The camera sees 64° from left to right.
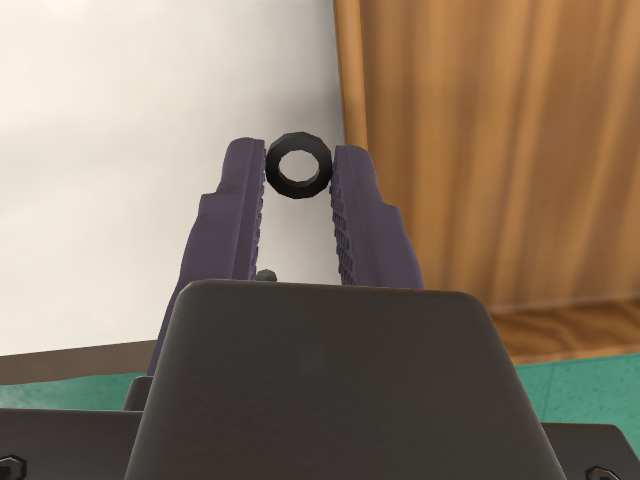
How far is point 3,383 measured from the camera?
165.0 centimetres

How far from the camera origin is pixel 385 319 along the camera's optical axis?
4.8 cm

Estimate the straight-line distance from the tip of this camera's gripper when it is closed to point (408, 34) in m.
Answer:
0.11

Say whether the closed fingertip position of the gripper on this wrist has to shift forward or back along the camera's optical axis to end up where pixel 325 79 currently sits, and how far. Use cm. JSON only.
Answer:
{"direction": "forward", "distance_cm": 9.1}

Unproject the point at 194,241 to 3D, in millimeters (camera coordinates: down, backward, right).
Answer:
(0, -110, -27)

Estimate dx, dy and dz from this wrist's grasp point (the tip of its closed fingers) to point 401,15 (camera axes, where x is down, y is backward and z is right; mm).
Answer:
(-79, -69, 44)

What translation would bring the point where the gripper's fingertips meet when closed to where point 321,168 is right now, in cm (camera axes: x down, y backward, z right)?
(0.2, 0.4, 0.7)

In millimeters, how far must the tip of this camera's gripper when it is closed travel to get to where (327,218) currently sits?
136

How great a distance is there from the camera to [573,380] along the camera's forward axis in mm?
1760

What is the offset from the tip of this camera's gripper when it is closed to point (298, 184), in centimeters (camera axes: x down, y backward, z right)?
(0.6, -0.1, 0.0)

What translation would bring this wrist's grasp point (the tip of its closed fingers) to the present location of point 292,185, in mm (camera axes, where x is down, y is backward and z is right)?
(7, 1, -2)

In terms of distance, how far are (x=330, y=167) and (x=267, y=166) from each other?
0.065ft

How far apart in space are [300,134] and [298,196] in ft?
0.07

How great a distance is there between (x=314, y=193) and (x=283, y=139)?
0.02 m

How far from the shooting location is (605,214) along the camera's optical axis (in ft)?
0.98

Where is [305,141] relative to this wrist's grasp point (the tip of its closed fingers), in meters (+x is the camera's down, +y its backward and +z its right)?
(-0.006, 0.010, 0.003)

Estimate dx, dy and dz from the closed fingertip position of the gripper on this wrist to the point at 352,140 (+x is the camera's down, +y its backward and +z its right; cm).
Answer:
(-1.9, -5.7, 2.1)

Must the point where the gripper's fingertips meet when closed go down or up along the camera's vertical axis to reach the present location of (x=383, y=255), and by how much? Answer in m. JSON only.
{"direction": "down", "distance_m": 0.027}

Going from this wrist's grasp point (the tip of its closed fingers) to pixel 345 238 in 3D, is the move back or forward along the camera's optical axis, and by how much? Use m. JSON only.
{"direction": "back", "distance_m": 0.040}

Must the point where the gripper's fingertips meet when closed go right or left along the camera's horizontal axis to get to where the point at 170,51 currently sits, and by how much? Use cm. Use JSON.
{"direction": "left", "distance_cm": 6.5}
